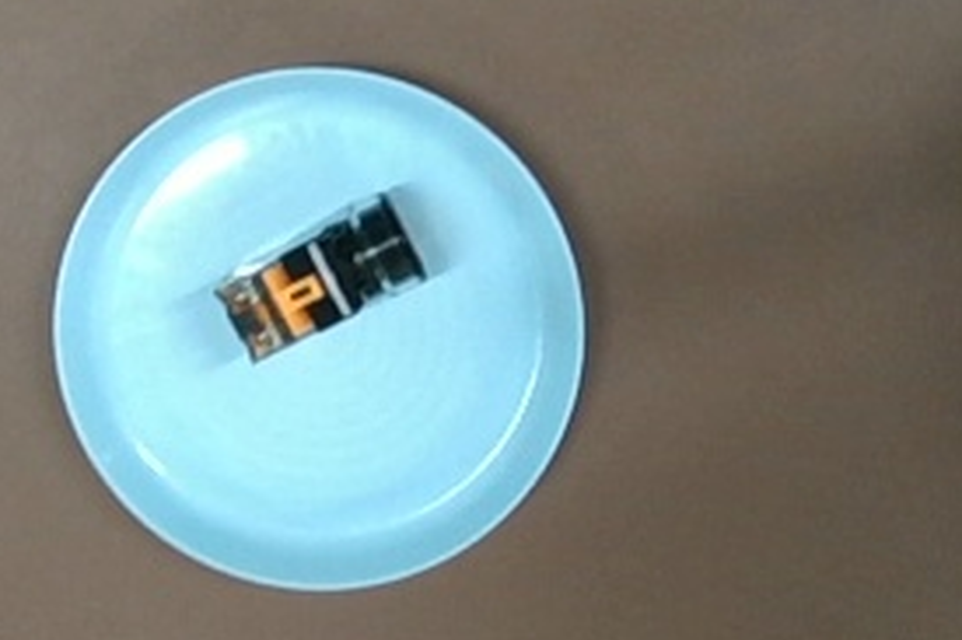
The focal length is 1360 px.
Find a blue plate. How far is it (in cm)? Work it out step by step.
Pixel: (348, 459)
Endpoints: (54, 330), (582, 330)
Apparent size = 582 − 54 = 528 px
Actual size ≈ 18.5 cm
Distance from the camera = focal length × actual size / apparent size = 1360 × 18.5 / 528 = 47.7 cm
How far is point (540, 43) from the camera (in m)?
0.468
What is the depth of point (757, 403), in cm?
49.0
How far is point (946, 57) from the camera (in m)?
0.465
